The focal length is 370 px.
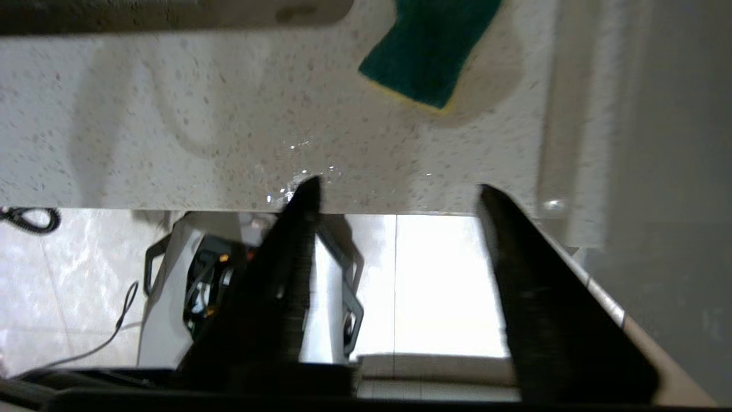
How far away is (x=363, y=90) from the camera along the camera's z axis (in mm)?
192

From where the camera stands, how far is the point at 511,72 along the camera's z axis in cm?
18.0

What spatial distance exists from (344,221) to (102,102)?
3.047 feet

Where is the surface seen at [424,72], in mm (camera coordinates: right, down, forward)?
(27, -65, 178)

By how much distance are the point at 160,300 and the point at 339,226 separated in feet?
1.719

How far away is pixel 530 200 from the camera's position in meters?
0.197

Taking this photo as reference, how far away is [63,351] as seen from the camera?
1353mm

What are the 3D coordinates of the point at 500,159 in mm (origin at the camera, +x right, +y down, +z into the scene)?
(69, -25, 192)

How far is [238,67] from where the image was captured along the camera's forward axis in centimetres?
19.6

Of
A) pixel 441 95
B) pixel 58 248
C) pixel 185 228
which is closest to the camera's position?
pixel 441 95

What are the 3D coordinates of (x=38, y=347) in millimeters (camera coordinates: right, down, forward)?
(-1235, 525, 1357)

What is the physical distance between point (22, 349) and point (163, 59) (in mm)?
1777

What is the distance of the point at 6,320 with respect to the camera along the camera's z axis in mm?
1331

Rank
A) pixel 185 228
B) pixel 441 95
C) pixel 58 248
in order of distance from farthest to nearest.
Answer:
1. pixel 58 248
2. pixel 185 228
3. pixel 441 95

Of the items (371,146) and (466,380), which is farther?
(466,380)

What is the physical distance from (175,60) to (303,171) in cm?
9.2

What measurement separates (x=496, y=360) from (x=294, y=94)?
4.127 feet

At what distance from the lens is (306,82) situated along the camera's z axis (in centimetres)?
19.4

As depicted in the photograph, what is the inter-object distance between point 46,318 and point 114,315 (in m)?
0.271

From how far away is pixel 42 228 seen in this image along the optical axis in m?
1.185

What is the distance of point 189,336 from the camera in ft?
3.139

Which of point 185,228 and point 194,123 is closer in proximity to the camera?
point 194,123

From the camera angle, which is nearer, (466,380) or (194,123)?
(194,123)
